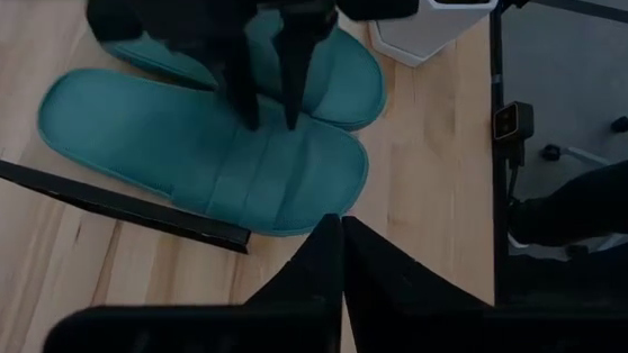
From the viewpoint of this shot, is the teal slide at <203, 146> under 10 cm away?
No.
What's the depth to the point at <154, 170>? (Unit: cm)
27.5 cm.
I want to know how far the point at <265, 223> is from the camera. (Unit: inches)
Somewhere near 10.4 in.
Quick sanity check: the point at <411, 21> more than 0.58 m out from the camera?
No.
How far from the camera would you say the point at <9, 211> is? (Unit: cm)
That's 41.0 cm.
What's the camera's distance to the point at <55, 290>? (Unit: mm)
About 399 mm from the camera.
